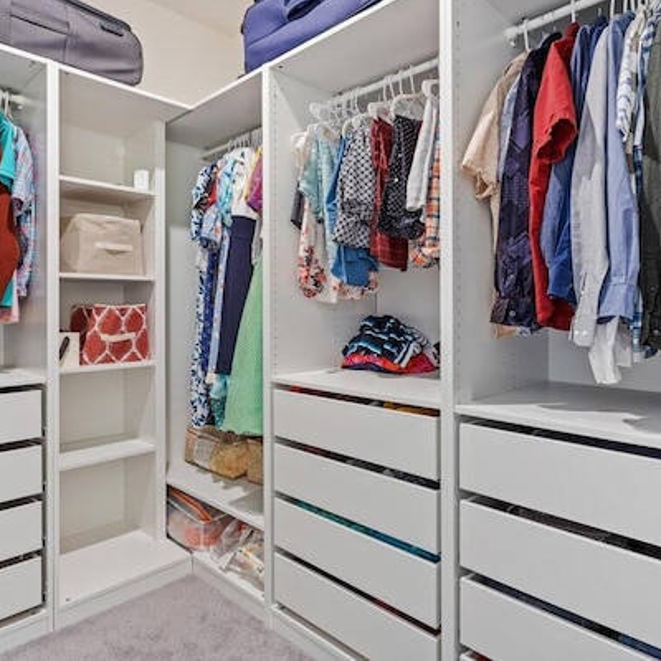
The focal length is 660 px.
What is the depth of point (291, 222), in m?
2.25
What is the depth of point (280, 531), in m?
2.15
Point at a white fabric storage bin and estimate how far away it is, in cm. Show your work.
Position in the image: (101, 245)
Opposite edges: (60, 240), (142, 250)
Size in pixels = sqrt((142 - 60)^2 + (250 - 240)^2) = 83 px
Actual size ≈ 31.0 cm
Depth = focal length * actual size / size in pixels = 660 * 31.0 / 83 = 246.5 cm
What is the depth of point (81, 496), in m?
2.70
